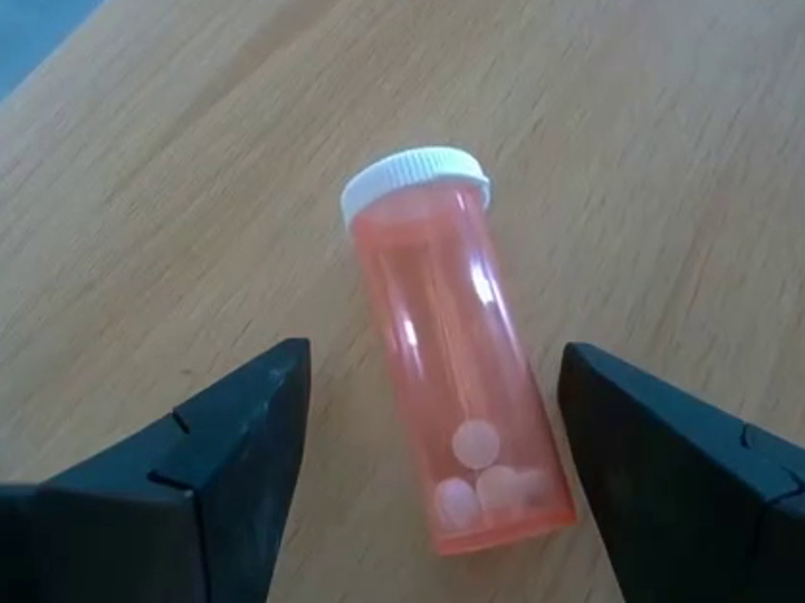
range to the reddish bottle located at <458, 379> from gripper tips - 4 mm
